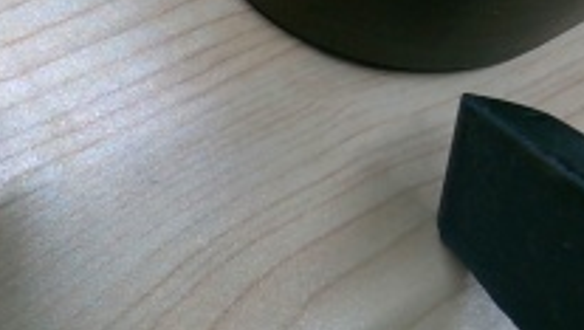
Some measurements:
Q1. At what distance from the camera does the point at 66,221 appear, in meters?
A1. Depth: 0.096 meters.

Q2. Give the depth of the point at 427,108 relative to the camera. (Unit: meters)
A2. It's 0.117 meters away.

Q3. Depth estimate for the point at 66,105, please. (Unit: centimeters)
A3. The camera is 10.4 centimeters from the point at 66,105.

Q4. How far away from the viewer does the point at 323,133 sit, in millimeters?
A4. About 111 millimeters from the camera.

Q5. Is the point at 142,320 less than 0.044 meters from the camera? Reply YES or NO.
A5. NO.

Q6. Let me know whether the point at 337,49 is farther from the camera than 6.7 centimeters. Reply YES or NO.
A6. YES.

